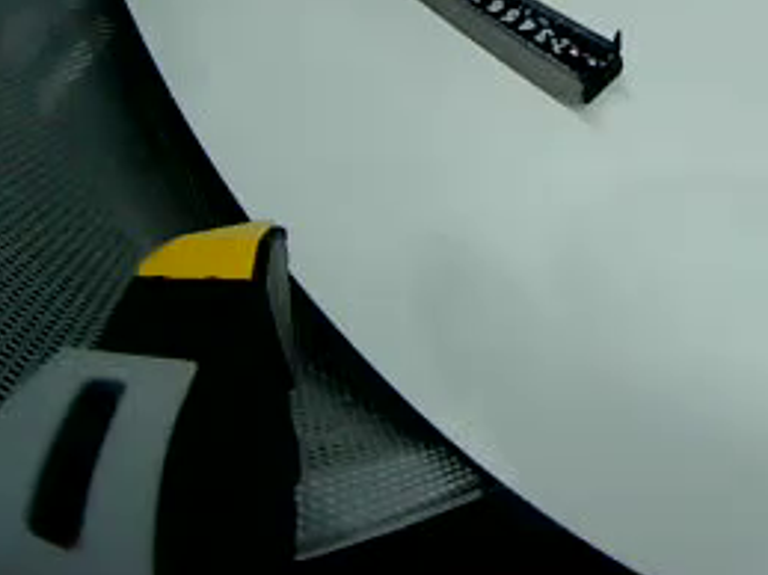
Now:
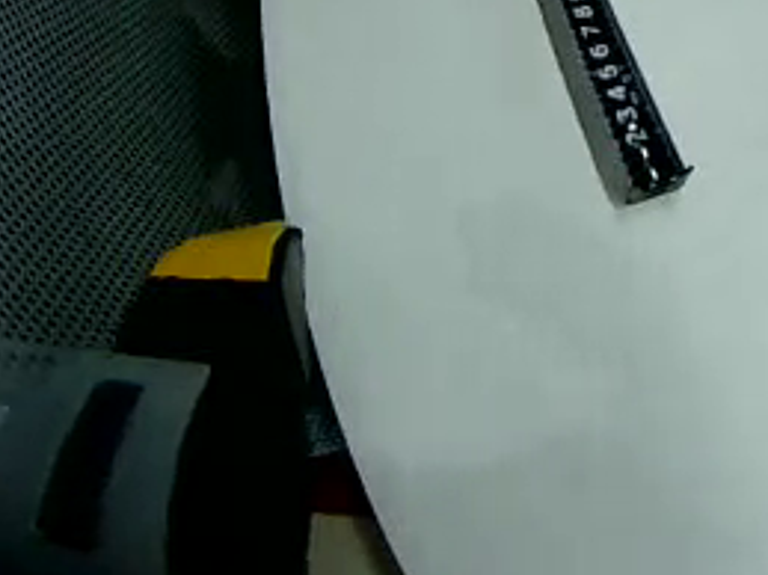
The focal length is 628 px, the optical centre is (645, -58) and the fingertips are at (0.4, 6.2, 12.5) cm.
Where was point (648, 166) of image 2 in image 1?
[584, 59]
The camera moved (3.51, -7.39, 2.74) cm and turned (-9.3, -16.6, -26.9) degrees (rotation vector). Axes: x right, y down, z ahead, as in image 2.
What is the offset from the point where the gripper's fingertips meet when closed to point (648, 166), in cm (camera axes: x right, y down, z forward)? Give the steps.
In image 1: (584, 59)
Lens distortion: small
With the camera's turn undone = (584, 59) rotated by (9.3, 16.6, 26.9) degrees = (738, -39)
Shift in y = -39 − 166 = -205 px
Pixels from centre = -39 − (-58) = 19 px
Depth = (focal length × move down − pixels from centre × move ahead) ÷ shift = (628 × (-7.39) − 19 × 2.74) ÷ (-205) = (-4640.92 − 52.06) ÷ (-205) = -4692.98 ÷ (-205) = 22.9 cm
Right of the camera ≈ 0.1 cm
Down from the camera ≈ 8.5 cm
Offset = (right, down, depth) − fingertips = (0.1, 8.5, 22.9) − (0.4, 6.2, 12.5) = (-0.3, 2.3, 10.4) cm
Is that point where the fingertips would close? no
